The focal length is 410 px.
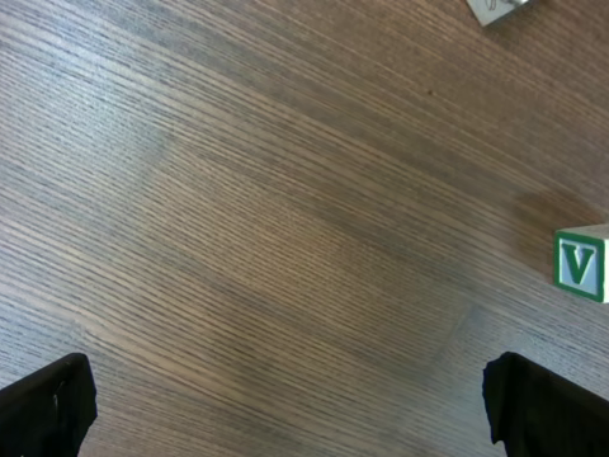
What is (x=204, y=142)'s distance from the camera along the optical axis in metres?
0.179

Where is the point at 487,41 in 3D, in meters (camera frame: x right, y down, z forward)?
(0.085, -0.087, 0.191)

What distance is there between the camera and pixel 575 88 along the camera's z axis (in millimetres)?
200

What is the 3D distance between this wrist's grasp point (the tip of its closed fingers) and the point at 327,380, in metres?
0.115

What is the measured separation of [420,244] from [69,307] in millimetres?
164

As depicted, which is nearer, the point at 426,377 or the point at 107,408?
the point at 107,408

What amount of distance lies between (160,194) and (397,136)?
110mm

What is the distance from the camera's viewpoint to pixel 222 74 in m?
0.177

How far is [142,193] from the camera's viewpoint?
0.178 meters

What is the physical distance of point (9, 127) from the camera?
168 mm

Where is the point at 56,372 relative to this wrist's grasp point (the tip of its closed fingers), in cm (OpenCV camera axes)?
(-4.7, -0.5, -1.5)

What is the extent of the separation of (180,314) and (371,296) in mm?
90

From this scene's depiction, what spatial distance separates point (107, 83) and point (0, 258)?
0.088 metres

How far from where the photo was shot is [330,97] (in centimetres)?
18.4

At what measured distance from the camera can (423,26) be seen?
18.6 cm

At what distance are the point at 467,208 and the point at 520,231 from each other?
1.24 inches

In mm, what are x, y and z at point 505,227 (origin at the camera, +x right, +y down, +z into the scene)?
(99, 0, 204)

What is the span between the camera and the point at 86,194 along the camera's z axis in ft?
0.575

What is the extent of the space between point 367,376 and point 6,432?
16.5 centimetres

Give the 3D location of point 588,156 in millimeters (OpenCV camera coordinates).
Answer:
(141, -36, 205)

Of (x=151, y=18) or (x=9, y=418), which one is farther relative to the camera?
(x=151, y=18)

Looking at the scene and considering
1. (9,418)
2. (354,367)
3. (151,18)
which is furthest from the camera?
(354,367)

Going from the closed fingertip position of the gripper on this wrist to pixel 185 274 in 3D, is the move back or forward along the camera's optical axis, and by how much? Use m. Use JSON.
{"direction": "forward", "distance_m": 0.090}

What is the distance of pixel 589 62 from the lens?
0.199 metres

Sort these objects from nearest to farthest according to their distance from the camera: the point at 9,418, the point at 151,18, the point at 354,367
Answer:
the point at 9,418 → the point at 151,18 → the point at 354,367

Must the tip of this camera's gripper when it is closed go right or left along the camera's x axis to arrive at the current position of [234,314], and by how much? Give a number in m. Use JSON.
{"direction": "left", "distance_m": 0.030}
